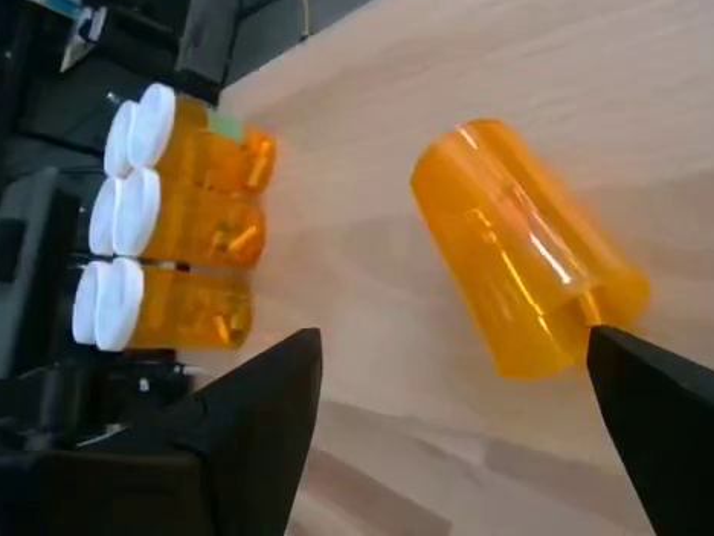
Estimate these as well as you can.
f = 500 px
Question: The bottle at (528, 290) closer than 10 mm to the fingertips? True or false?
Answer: False

